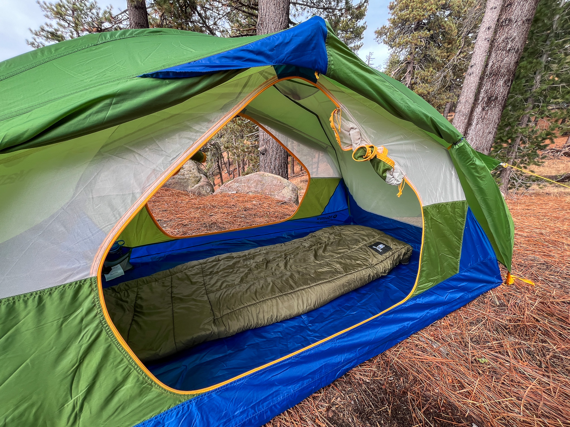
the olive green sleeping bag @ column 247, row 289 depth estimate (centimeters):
128.7
